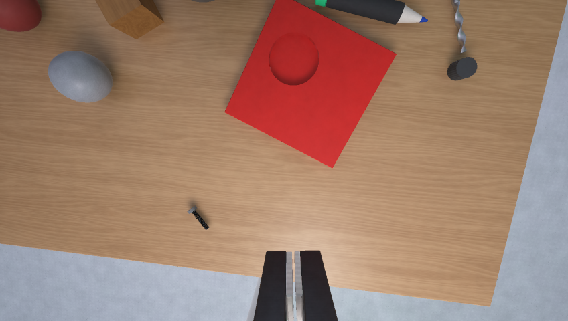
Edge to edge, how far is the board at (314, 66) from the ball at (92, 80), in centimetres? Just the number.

10

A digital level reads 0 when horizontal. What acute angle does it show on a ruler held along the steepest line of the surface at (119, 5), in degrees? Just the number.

0

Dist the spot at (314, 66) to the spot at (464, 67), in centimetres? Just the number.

12

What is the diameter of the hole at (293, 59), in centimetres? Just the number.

4

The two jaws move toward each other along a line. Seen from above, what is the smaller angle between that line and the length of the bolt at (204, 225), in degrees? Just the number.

55

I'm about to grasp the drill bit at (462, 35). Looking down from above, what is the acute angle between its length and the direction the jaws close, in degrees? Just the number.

77

